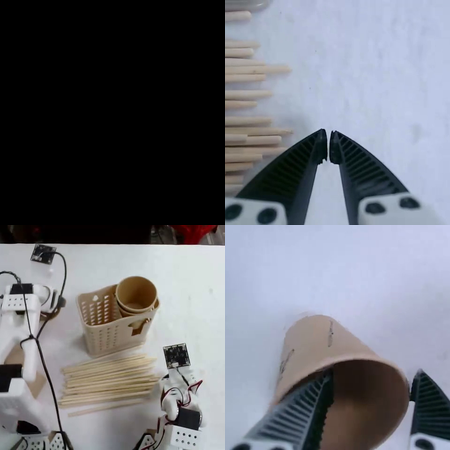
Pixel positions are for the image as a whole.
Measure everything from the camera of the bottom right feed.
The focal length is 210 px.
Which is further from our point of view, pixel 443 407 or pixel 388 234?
pixel 388 234

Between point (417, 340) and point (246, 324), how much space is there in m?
0.164

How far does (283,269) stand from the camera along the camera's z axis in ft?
0.650

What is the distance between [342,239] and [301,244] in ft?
0.127

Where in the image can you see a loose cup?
(317, 342)

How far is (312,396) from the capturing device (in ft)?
0.355

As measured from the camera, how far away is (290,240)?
0.200 metres

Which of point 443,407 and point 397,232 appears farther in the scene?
point 397,232

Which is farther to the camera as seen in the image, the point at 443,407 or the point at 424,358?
the point at 424,358

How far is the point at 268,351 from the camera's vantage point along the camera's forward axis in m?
0.205

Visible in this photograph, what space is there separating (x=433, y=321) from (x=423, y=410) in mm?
132

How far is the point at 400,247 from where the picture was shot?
0.196 m

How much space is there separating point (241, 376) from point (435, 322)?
19.5 centimetres

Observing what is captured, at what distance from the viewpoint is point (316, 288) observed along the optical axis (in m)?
0.200

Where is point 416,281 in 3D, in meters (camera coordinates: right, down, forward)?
(0.075, -0.052, 0.197)

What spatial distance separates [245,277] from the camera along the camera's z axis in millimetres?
198

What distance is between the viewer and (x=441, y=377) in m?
0.209

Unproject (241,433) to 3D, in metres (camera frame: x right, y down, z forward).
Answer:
(-0.095, 0.096, 0.215)
